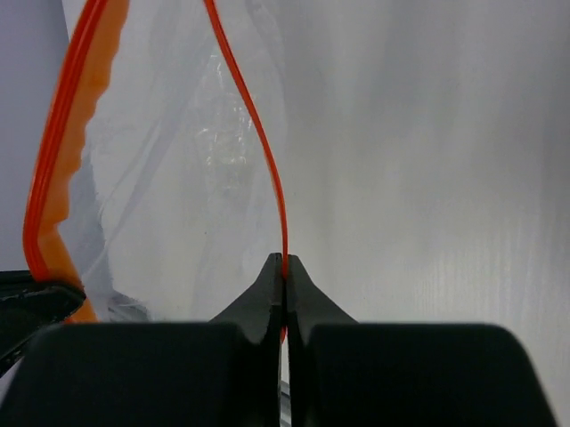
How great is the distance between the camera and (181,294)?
511 millimetres

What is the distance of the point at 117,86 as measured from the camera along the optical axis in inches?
20.76

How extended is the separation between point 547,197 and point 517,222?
0.069ft

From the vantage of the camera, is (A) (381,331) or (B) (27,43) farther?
(B) (27,43)

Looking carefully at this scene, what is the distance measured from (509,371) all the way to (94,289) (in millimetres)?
865

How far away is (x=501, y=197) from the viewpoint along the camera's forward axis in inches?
8.18

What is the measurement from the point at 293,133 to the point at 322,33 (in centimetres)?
8.3

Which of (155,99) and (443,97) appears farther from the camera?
(155,99)

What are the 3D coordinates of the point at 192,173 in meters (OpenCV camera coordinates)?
(-0.117, -0.054, 0.427)

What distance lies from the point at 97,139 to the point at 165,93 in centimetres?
26.1

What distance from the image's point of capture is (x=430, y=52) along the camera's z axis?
0.219 metres

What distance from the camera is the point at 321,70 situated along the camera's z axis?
27.6 centimetres

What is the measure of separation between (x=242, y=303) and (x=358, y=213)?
0.657ft

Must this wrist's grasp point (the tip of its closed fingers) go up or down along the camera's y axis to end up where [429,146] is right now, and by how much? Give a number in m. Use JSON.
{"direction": "up", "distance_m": 0.067}

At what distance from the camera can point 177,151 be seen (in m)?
0.442

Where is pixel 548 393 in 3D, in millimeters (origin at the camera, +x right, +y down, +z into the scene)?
(159, 108, 211)

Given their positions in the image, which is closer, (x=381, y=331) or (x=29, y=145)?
(x=381, y=331)

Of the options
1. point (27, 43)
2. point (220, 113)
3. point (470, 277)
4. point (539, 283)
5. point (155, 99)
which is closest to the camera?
point (539, 283)

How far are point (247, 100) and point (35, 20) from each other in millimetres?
565

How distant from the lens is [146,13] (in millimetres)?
431

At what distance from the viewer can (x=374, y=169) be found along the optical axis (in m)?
0.261

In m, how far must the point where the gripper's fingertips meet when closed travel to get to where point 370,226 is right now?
0.141

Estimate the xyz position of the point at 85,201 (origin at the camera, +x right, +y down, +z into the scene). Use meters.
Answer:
(-0.413, -0.032, 0.702)

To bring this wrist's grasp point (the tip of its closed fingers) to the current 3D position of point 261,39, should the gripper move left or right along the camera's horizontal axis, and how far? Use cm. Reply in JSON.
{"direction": "left", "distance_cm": 2.3}

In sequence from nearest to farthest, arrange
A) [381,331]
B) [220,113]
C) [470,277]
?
[381,331], [470,277], [220,113]

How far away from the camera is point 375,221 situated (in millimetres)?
269

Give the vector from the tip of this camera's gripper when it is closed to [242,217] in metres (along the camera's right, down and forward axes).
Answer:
(-0.048, -0.019, 0.229)
